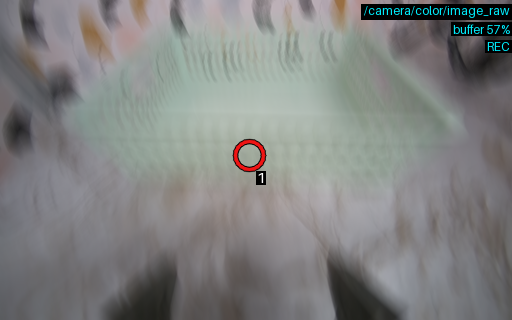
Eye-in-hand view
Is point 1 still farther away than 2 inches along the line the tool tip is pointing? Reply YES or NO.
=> YES
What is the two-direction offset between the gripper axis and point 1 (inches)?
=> Needs 0.1 inches to the left and 0.7 inches up to point at point 1.
